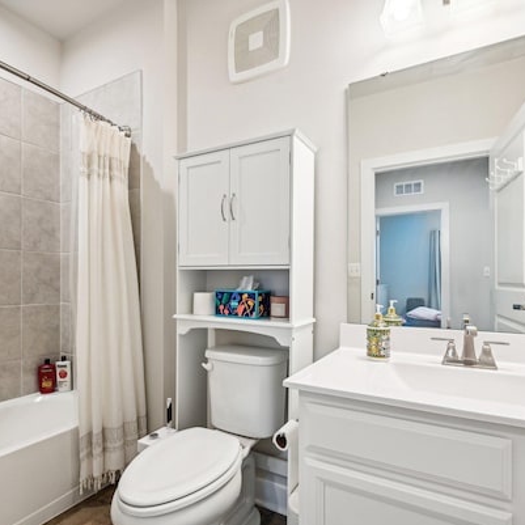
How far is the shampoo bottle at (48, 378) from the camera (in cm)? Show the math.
Endpoints: (45, 358), (48, 393)
Real size ≈ 22.6 cm
Size in pixels = √((48 - 45)² + (393 - 358)²) = 35 px
Focal length ≈ 340 px
Distance = focal length × real size / size in pixels = 340 × 22.6 / 35 = 219.5 cm
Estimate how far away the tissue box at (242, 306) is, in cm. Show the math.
Endpoints: (214, 303), (270, 304)
Real size ≈ 27.1 cm
Size in pixels = √((270 - 214)² + (304 - 303)²) = 56 px
Distance = focal length × real size / size in pixels = 340 × 27.1 / 56 = 164.5 cm
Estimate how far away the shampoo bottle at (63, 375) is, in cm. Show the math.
Endpoints: (62, 355), (65, 391)
Real size ≈ 23.4 cm
Size in pixels = √((65 - 62)² + (391 - 355)²) = 36 px
Distance = focal length × real size / size in pixels = 340 × 23.4 / 36 = 221.0 cm
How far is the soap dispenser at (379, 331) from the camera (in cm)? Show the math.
Endpoints: (378, 304), (378, 359)
Real size ≈ 21.0 cm
Size in pixels = 359 - 304 = 55 px
Distance = focal length × real size / size in pixels = 340 × 21.0 / 55 = 129.8 cm
